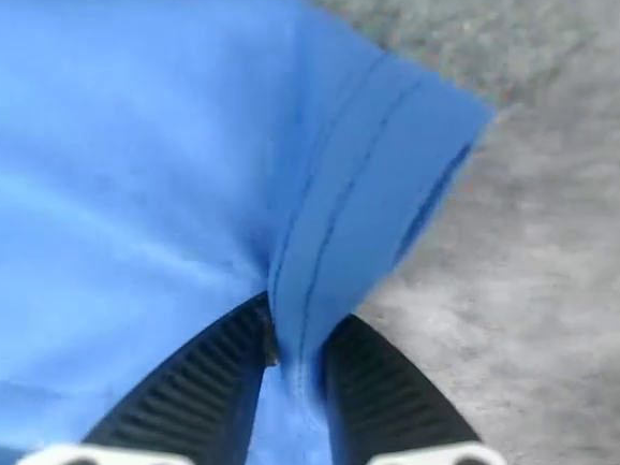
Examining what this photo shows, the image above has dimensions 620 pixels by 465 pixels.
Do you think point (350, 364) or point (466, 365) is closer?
point (350, 364)

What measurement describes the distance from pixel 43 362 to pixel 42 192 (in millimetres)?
55

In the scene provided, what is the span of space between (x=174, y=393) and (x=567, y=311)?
0.319ft

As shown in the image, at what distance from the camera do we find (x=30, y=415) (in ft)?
0.47

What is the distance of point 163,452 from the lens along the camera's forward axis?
0.261 ft

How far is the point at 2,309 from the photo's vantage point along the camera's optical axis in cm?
12.6

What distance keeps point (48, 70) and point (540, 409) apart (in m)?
0.16

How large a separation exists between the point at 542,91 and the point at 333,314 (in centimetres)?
6.5

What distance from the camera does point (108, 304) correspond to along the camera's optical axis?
0.406 feet

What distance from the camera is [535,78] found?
89mm

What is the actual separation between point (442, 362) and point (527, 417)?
39 millimetres

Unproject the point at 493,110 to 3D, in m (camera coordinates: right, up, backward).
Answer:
(0.036, 0.024, -0.093)

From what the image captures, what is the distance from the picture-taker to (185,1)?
83 mm

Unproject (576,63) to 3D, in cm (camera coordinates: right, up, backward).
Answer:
(4.9, 3.1, -8.7)

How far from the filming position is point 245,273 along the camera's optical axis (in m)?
0.12

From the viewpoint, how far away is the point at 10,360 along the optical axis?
0.446ft

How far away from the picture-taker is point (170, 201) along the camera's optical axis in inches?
4.17

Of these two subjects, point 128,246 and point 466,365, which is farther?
point 466,365

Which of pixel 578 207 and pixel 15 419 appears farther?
pixel 15 419

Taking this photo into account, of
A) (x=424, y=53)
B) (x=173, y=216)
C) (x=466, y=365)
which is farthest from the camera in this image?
(x=466, y=365)

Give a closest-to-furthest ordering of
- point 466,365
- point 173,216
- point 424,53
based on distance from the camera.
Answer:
point 424,53, point 173,216, point 466,365

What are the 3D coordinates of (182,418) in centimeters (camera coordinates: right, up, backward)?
(-2.2, -3.3, -8.7)

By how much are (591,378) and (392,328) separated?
62 millimetres
